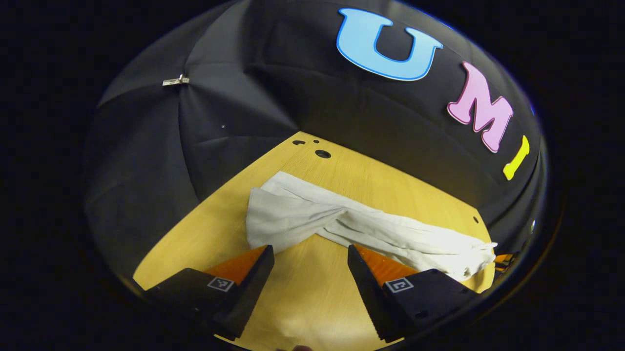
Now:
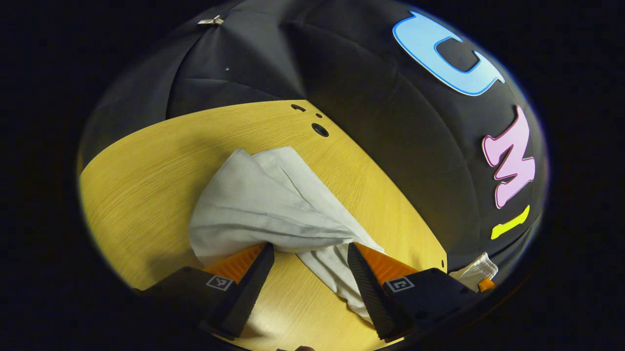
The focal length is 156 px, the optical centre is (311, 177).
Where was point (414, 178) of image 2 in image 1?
[411, 160]
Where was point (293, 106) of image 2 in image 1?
[294, 142]
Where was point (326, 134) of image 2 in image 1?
[329, 155]
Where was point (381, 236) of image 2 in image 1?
[400, 213]
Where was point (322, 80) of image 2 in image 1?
[304, 111]
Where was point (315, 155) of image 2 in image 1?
[329, 175]
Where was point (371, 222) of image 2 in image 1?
[388, 206]
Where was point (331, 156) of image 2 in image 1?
[340, 170]
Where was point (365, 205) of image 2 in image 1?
[379, 195]
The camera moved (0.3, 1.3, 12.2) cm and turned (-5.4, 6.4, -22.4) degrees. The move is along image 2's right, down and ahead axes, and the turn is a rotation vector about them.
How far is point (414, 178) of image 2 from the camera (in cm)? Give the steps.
Same point in image 1: (411, 160)
Lens distortion: too large to triangulate
Depth ≈ 44.2 cm
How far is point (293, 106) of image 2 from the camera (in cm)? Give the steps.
Same point in image 1: (294, 142)
Lens distortion: too large to triangulate
Depth ≈ 40.6 cm
